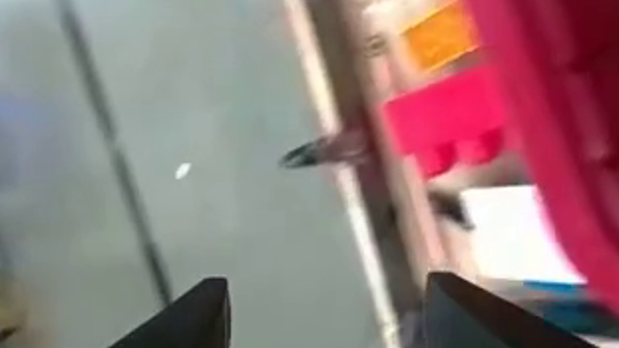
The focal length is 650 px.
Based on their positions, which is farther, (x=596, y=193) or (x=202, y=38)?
(x=202, y=38)

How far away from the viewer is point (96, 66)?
1960 mm

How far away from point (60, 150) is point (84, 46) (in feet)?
1.44

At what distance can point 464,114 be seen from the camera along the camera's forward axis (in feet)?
1.31

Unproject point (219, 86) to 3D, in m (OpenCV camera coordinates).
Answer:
(-0.238, -0.229, 1.693)

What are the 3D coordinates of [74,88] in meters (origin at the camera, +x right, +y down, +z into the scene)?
(-0.762, -0.276, 2.050)

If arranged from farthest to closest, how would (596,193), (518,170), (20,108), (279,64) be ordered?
(20,108) > (279,64) > (518,170) > (596,193)

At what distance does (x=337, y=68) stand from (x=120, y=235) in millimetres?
1853

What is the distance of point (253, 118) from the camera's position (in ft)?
5.43

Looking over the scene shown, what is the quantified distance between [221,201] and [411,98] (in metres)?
1.46

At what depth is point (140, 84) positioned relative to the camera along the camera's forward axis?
1872 millimetres

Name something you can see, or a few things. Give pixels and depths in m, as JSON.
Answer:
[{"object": "red studded block", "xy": [448, 128], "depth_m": 0.409}]

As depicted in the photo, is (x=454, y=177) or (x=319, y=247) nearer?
(x=454, y=177)

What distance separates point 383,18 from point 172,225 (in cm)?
164.5

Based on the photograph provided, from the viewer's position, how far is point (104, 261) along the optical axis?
7.450 ft

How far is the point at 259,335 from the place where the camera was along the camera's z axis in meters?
1.92

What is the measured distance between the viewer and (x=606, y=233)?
21.5 centimetres

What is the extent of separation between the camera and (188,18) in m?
1.67
